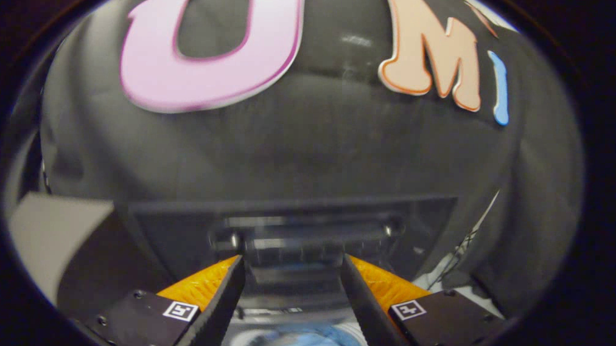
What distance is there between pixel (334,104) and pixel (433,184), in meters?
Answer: Straight line: 0.304 meters.
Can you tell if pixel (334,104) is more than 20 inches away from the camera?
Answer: No.
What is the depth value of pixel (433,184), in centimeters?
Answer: I'd estimate 38.3 centimeters.
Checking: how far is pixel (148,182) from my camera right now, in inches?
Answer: Approximately 9.7 inches.
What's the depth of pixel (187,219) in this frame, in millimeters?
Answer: It's about 155 millimeters away.
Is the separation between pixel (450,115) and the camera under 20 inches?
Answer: Yes.
